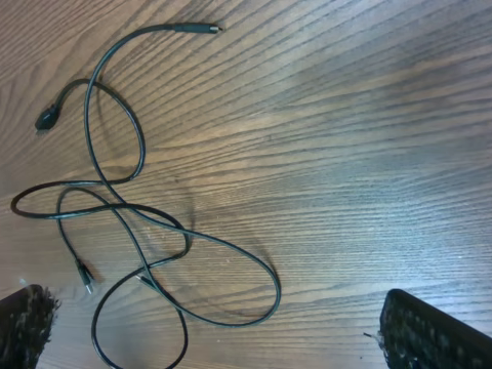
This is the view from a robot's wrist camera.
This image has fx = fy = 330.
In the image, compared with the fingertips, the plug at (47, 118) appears higher.
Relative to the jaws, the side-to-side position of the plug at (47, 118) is 19.3 cm to the left.
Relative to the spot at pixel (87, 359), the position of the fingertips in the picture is higher.
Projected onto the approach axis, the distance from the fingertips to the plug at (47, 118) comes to 28.7 cm.
